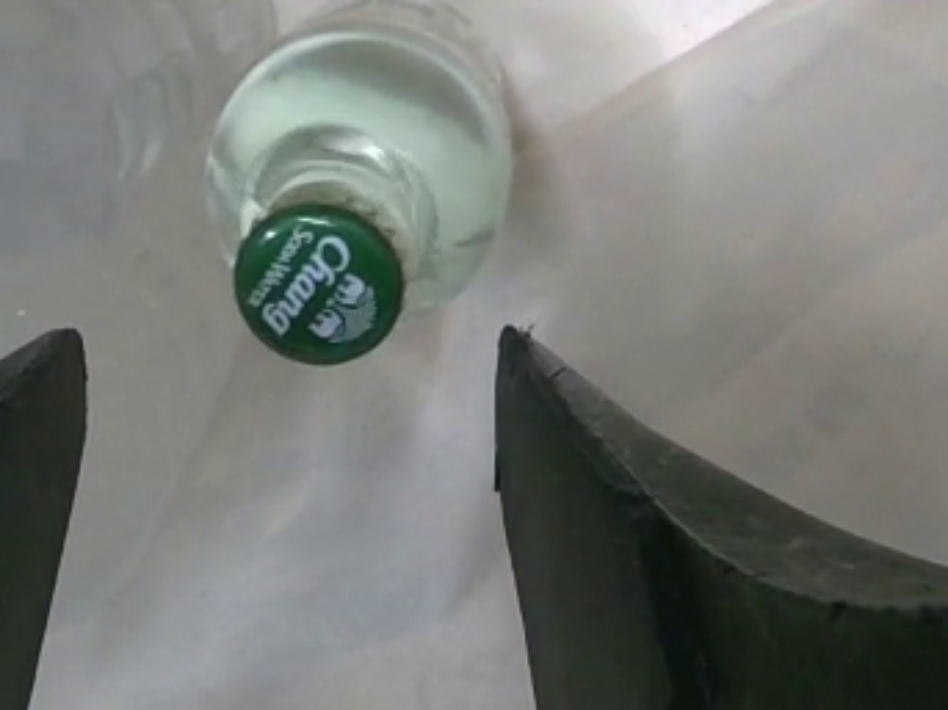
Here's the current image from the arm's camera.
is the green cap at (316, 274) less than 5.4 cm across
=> Yes
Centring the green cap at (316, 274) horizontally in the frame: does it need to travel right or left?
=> Right
